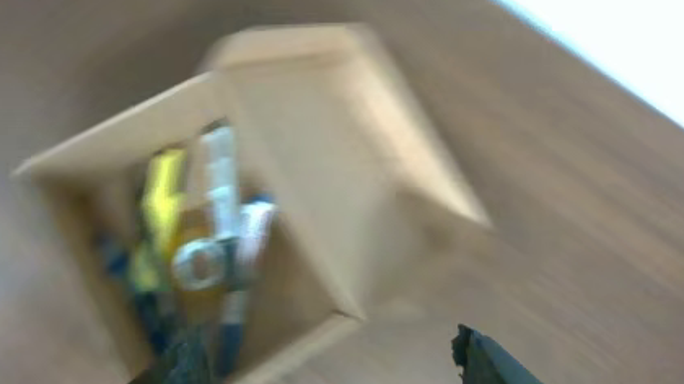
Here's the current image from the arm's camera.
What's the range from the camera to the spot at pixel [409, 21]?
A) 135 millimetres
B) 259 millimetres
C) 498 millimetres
C
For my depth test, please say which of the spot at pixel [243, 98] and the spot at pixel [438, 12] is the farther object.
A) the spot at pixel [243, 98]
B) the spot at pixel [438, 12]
B
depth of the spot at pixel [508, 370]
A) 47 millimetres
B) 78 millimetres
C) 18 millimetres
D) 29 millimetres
B
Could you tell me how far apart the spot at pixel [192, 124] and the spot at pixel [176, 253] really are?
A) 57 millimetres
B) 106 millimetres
B
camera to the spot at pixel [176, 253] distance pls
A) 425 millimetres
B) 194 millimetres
A
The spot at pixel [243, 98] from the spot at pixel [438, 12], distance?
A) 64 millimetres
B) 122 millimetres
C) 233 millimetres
C
